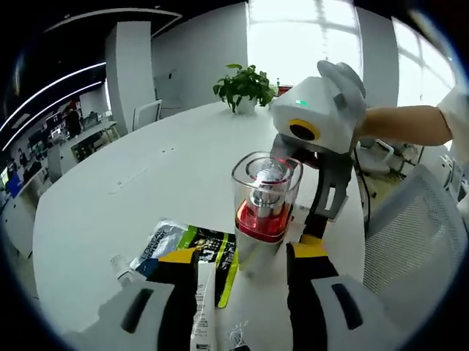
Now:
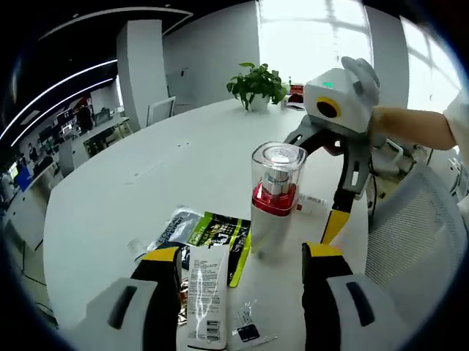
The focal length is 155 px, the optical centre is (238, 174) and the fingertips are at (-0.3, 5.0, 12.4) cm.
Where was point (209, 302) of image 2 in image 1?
[197, 325]
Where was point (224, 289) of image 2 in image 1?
[212, 311]
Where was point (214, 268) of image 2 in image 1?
[200, 289]
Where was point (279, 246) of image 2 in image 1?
[269, 267]
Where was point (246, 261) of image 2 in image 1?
[235, 279]
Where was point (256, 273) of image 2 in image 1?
[246, 293]
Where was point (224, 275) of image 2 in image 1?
[211, 295]
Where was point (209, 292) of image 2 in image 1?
[196, 314]
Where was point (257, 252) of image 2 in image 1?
[246, 271]
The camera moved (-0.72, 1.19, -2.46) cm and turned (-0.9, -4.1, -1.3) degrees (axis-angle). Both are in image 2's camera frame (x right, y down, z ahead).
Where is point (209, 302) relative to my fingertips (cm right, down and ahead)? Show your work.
Match in image 1: (197, 325)
Lens distortion: too large to triangulate
Estimated depth ≈ 12.9 cm
Right of the camera ≈ -3.2 cm
Down from the camera ≈ 14.5 cm
Offset = (right, down, depth) - fingertips = (-3.2, 14.5, 12.9) - (-0.3, 5.0, 12.4) = (-2.9, 9.5, 0.5) cm
Between the fingers? no
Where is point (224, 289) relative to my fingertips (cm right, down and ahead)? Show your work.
Match in image 1: (212, 311)
Lens distortion: too large to triangulate
Estimated depth ≈ 14.9 cm
Right of the camera ≈ -1.6 cm
Down from the camera ≈ 13.9 cm
Offset = (right, down, depth) - fingertips = (-1.6, 13.9, 14.9) - (-0.3, 5.0, 12.4) = (-1.3, 8.9, 2.5) cm
Between the fingers? no
